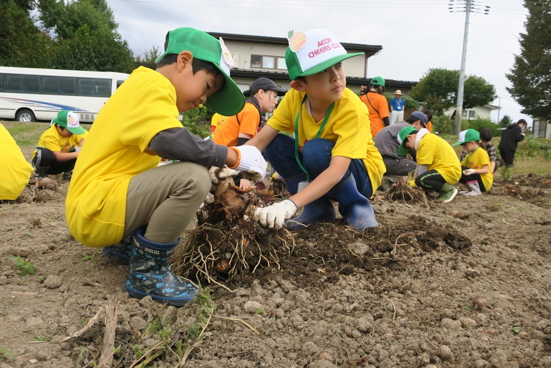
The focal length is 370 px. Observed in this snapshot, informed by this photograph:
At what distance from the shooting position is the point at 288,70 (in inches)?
92.8

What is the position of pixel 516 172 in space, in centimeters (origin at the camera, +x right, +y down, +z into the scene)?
(546, -25, 844)

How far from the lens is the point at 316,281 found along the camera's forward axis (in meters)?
1.86

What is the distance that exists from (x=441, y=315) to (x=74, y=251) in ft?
6.44

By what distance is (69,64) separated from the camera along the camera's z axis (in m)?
22.2

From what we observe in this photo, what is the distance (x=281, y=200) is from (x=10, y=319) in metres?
2.56

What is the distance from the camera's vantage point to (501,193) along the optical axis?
5.55m

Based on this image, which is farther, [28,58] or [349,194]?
[28,58]

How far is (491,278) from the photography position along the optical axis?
6.38 ft

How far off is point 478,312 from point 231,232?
46.4 inches

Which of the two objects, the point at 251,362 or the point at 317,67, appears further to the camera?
the point at 317,67

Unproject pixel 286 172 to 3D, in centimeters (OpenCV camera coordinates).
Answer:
(8, -9, 290)

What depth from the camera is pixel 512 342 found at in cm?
140

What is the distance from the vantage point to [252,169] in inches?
76.5

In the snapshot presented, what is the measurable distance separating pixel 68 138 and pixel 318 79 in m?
4.80

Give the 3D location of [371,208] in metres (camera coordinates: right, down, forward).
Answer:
(0.70, 0.18, 2.69)

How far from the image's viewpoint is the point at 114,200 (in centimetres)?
156

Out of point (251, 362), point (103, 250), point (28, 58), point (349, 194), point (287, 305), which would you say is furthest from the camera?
point (28, 58)

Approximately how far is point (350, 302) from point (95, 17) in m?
35.5

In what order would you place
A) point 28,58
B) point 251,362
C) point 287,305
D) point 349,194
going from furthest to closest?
point 28,58 → point 349,194 → point 287,305 → point 251,362

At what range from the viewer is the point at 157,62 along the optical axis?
183 cm

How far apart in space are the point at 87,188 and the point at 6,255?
94cm
